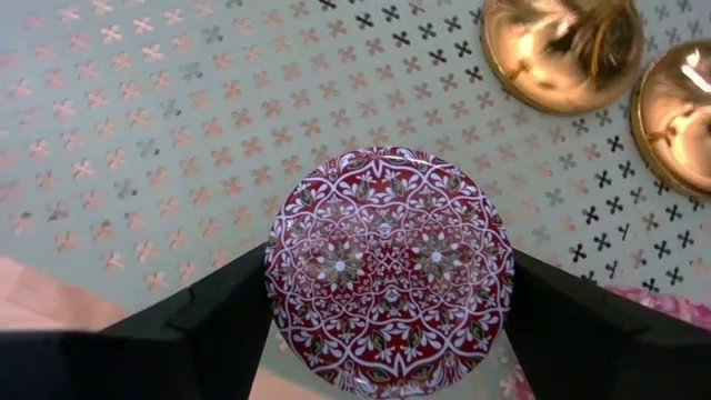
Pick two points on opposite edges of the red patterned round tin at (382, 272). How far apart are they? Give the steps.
True size ≈ 6.1 cm
Opposite edges: (266, 272), (513, 272)
Size in the image = 513 - 266 = 247 px
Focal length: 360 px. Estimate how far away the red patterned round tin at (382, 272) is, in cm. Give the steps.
Depth = focal length × true size / size in the image = 360 × 6.1 / 247 = 8.9 cm
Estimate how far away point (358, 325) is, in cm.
8.3
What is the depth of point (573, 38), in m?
0.131
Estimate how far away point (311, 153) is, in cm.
13.1
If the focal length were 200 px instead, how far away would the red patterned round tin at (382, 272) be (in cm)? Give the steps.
Depth = focal length × true size / size in the image = 200 × 6.1 / 247 = 4.9 cm
